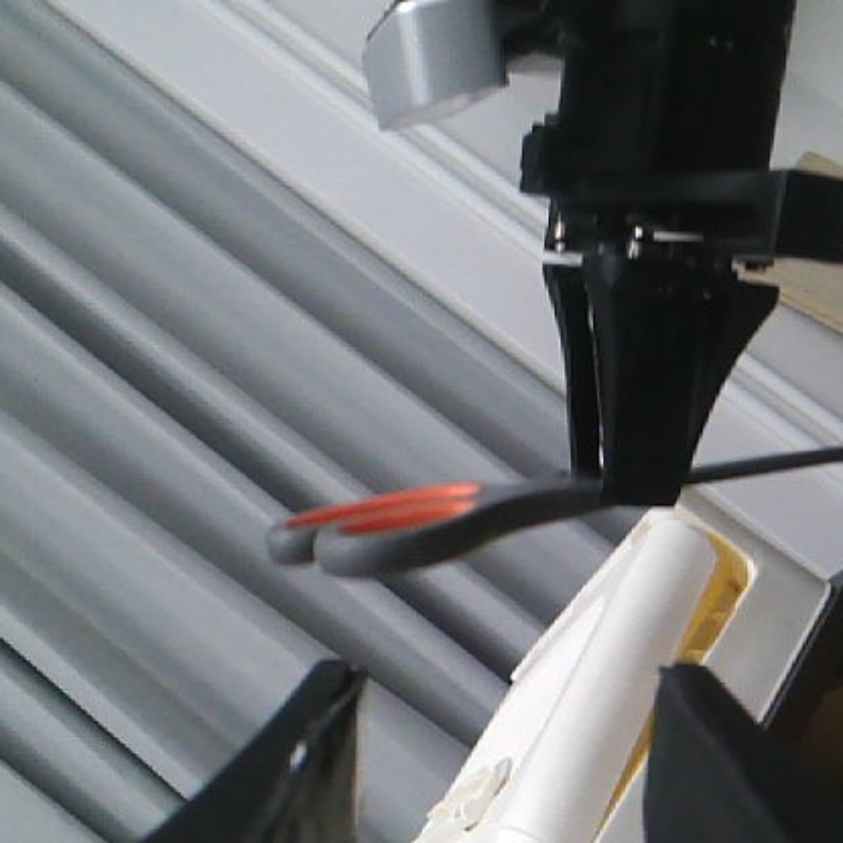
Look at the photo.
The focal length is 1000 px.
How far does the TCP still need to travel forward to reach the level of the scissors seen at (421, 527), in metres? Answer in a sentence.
Depth-wise, along the approach, the scissors seen at (421, 527) lies in front of the fingers by 0.130 m.
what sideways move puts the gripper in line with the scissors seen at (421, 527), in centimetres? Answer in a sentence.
Lining my fingers up with the scissors seen at (421, 527) takes a sideways move of 1.9 cm to the left.
